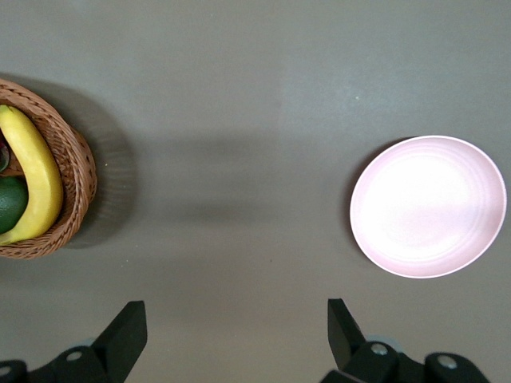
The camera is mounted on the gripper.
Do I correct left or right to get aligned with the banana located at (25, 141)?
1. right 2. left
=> 2
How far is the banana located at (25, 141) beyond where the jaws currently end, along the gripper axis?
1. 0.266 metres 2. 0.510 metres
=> 1
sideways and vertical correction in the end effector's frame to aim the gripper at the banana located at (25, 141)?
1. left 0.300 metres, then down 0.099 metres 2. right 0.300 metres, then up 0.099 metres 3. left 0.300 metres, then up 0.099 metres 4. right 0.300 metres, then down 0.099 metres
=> 3
